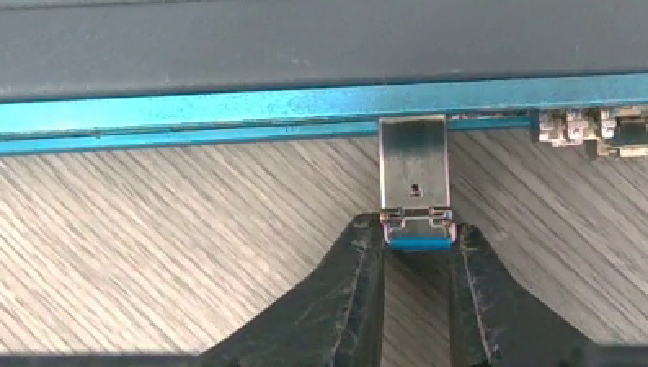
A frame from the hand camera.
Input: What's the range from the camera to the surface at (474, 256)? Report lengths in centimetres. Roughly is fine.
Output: It's roughly 12 centimetres from the lens.
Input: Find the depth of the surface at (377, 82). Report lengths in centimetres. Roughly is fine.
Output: It's 12 centimetres away.
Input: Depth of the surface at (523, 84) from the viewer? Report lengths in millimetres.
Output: 113 millimetres or so.
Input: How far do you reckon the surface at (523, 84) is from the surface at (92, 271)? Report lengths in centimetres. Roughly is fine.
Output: Around 10 centimetres, point to point.
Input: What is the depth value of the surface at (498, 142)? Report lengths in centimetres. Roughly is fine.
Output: 15 centimetres.
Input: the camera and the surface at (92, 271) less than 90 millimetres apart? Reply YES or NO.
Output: NO
